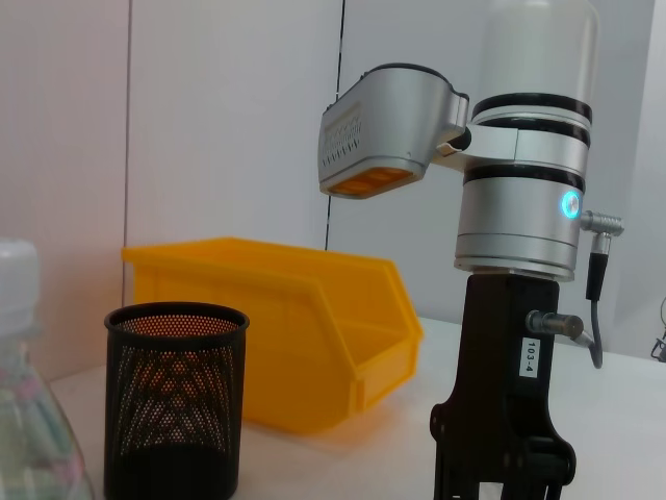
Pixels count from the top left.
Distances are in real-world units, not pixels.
Query: How far off is the point at 325,27 from the point at 26,19?
Result: 459mm.
Query: Estimate depth: the point at 642,230.
Result: 2210mm.
Query: At which pixel can you see the pen holder, and how far away, in millimetres? If something is missing from the image, reply "not visible".
Result: 174,400, 345mm
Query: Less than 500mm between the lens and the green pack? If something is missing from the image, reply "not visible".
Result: not visible
